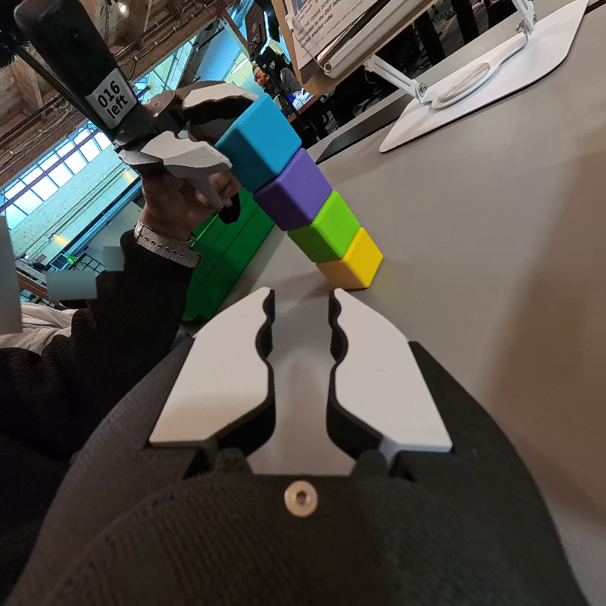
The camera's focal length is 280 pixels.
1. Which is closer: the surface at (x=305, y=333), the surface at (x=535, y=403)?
The closer one is the surface at (x=535, y=403).
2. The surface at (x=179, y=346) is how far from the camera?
It's roughly 9.1 centimetres from the lens.
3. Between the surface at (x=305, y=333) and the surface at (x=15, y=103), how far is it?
About 694.2 centimetres, straight-line.
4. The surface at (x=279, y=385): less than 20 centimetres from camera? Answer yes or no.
No.
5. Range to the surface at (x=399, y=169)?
I'd estimate 37.4 centimetres.
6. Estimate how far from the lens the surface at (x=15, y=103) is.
444.8 centimetres or so.
